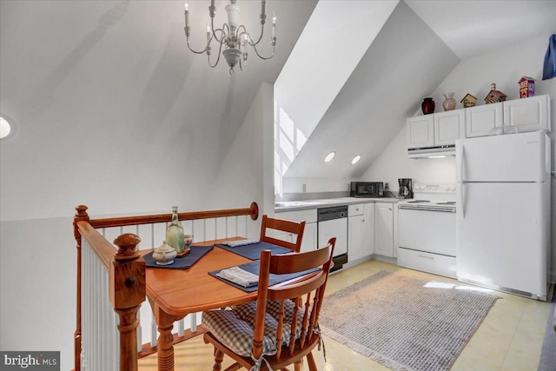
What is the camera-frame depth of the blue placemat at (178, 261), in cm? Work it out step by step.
Edge pixels: (143, 258), (214, 248)
Real span across the view ≈ 39.6 cm
Span in the image = √((214 - 143)² + (258 - 248)²) = 72 px
Focal length ≈ 280 px
Distance from the camera = focal length · real span / span in the image = 280 · 39.6 / 72 = 154.0 cm
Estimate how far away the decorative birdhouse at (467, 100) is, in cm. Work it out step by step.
Edge pixels: (460, 100), (476, 100)
Real span across the view ≈ 21.6 cm
Span in the image = 476 - 460 = 16 px
Distance from the camera = focal length · real span / span in the image = 280 · 21.6 / 16 = 378.0 cm
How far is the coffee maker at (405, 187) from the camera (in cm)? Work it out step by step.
Edge pixels: (406, 178), (406, 198)
Real span across the view ≈ 32.3 cm
Span in the image = 198 - 178 = 20 px
Distance from the camera = focal length · real span / span in the image = 280 · 32.3 / 20 = 452.2 cm
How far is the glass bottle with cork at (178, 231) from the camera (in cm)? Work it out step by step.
Edge pixels: (172, 206), (183, 255)
Real span across the view ≈ 29.5 cm
Span in the image = √((183 - 172)² + (255 - 206)²) = 50 px
Distance from the camera = focal length · real span / span in the image = 280 · 29.5 / 50 = 165.2 cm
